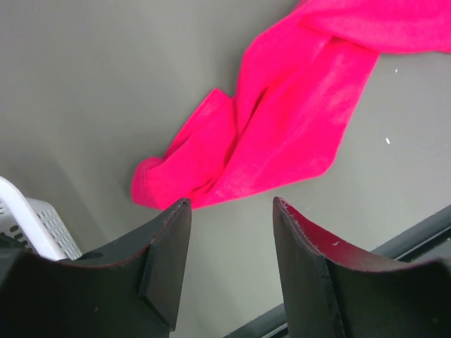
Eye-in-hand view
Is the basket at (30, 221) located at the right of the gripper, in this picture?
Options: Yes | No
No

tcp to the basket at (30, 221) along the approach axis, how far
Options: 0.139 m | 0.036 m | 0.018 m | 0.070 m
0.018 m

